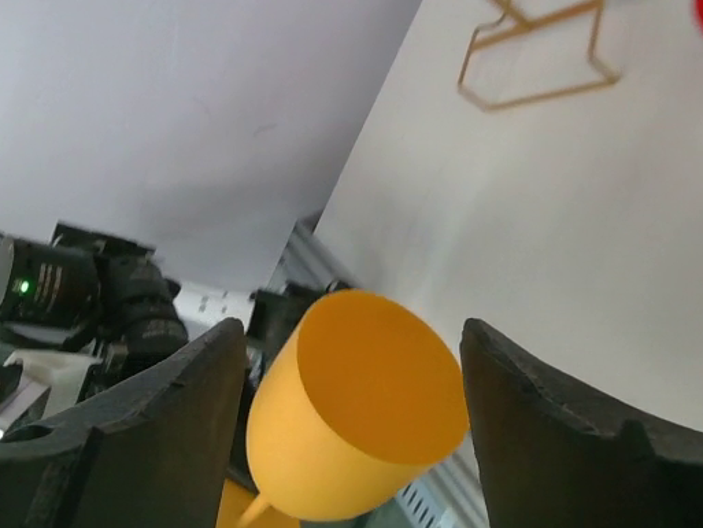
- Looking at this photo, what's the depth of pixel (644, 61), in centimetres? Number only.
= 44.2
- Could you work out the distance between pixel (144, 211) and pixel (466, 294), in centimetres? Number only.
= 50.9
- Give me the range from the camera to pixel (466, 294). I need it in centimetres. Number only.
= 54.4
